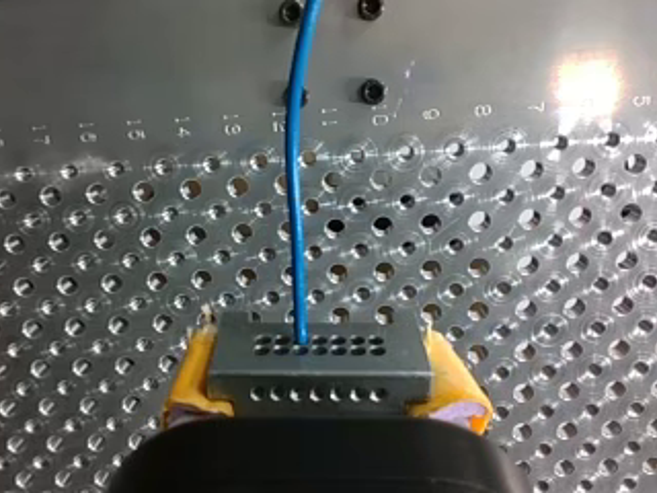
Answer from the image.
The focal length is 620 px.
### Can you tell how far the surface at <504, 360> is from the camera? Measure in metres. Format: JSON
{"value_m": 0.276}

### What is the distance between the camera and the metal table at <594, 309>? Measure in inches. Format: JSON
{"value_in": 10.6}

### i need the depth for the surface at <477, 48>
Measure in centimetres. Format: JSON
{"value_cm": 24.1}

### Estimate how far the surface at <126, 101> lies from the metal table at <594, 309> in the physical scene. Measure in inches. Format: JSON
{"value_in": 8.4}

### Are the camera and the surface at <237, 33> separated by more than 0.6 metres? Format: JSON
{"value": false}

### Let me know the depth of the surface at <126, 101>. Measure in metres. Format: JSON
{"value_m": 0.250}

